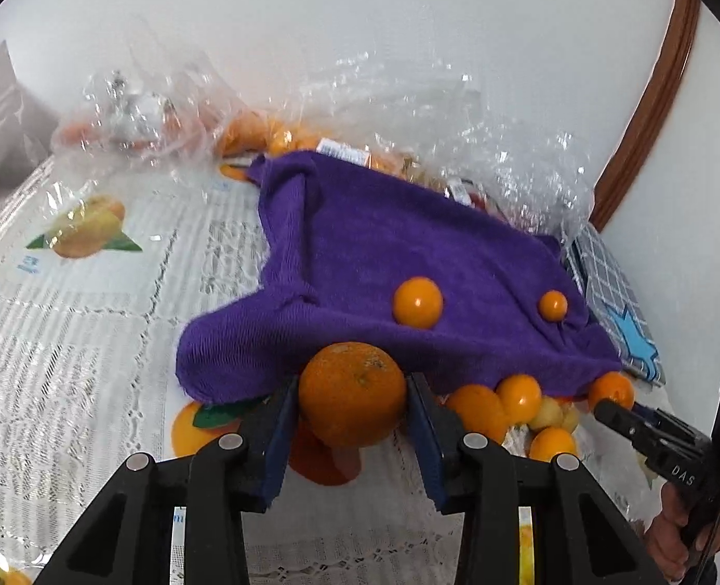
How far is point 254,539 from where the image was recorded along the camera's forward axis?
0.287ft

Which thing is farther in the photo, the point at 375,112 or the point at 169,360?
the point at 375,112

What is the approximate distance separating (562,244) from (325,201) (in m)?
0.36

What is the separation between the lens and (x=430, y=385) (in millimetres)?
167

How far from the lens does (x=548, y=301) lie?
286 mm

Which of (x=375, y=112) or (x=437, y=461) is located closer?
(x=437, y=461)

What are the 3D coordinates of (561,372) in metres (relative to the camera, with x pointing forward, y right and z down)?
(0.199, 0.151, 0.059)

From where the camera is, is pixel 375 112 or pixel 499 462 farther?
pixel 375 112

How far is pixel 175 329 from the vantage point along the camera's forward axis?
13.9 centimetres

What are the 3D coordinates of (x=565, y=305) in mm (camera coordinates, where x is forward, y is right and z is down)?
(281, 213, 12)

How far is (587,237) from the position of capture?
44.7 cm

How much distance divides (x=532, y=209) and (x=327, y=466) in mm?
436

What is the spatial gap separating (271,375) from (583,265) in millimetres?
454

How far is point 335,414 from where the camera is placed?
0.330ft

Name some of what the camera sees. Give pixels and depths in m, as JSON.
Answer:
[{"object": "purple towel", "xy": [383, 251], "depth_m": 0.257}, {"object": "large orange", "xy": [352, 394], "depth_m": 0.102}, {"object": "larger", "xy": [418, 301], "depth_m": 0.186}, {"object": "smaller", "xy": [553, 305], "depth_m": 0.281}]

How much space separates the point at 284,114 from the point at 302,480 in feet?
1.14

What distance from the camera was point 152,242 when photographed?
171mm

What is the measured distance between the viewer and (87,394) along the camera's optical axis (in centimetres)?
9.5
